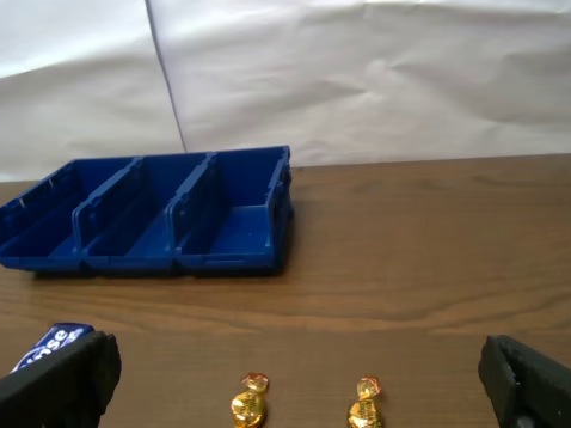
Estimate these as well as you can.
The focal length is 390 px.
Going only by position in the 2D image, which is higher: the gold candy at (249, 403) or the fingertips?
In the 2D image, the fingertips appear higher than the gold candy at (249, 403).
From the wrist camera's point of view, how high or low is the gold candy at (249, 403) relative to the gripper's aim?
Estimate: 0.161m down.
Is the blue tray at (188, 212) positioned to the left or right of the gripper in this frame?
From what I can see, left.
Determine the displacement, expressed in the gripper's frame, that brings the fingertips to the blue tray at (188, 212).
It's 0.123m to the left, 0.112m down and 0.278m forward in the gripper's frame.
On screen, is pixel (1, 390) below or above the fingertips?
Pixel (1, 390) appears below the fingertips in the image.
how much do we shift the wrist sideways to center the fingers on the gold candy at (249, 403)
Maybe 0.039m to the left.
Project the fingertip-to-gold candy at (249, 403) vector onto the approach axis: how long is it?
0.098m in the pointing direction.
